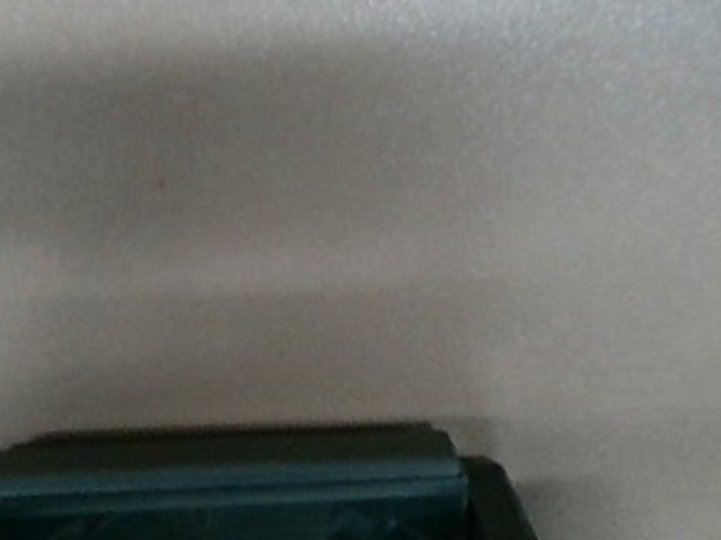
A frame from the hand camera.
Query: From the camera, how far is the spot at pixel (95, 464)?
Result: Approximately 14.2 cm.
Query: camera to the spot at pixel (313, 251) distance pls
Result: The depth is 14.8 cm.
Query: Depth to the spot at pixel (563, 80), please.
Result: Its depth is about 14.5 cm.
Query: What depth does the camera see the spot at pixel (241, 310) at?
Result: Maybe 15.0 cm.
Query: Depth of the spot at pixel (464, 201) from the viewer?
Result: I'd say 14.8 cm.
Query: What's the 3D distance the spot at pixel (509, 162) to the spot at pixel (95, 464)?
Result: Around 7.6 cm.
Query: Need depth of the spot at pixel (509, 162) from the camera.
Result: 14.7 cm.
